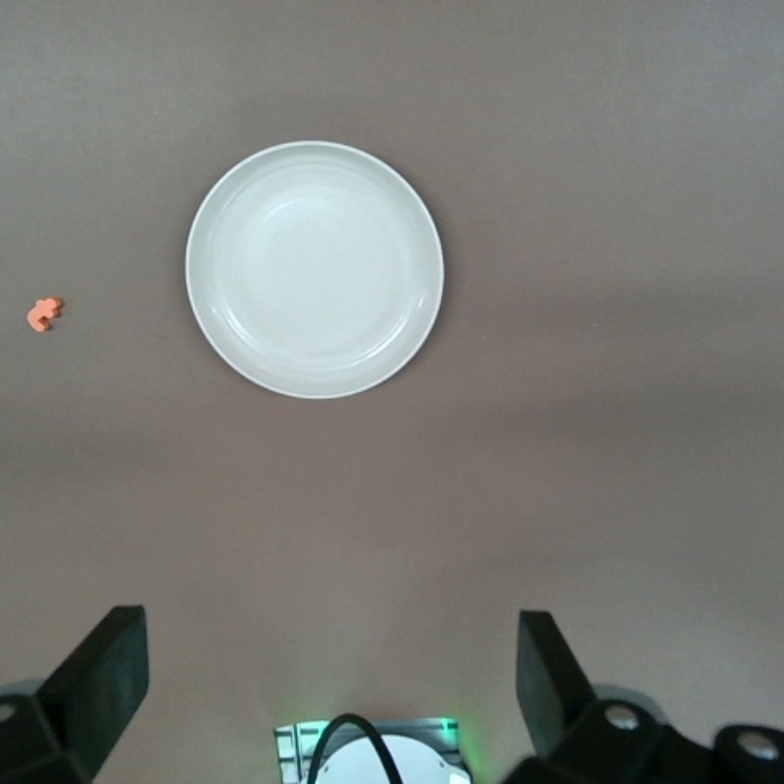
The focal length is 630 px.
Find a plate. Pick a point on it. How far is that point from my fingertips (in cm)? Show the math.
Where the fingertips would meet: pixel (338, 624), depth: about 16.4 cm
Plate: pixel (316, 262), depth: about 50.3 cm
Forward = object depth - fingertip depth = 50.3 - 16.4 = 33.9 cm
Right of the fingertips: about -4.0 cm
Down from the fingertips: about -16.5 cm
Total distance = sqrt(forward^2 + right^2 + down^2) = sqrt(33.9^2 + (-4.0)^2 + (-16.5)^2) = 37.9 cm
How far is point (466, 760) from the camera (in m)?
0.693
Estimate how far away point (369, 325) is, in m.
0.520
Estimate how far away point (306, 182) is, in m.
0.480
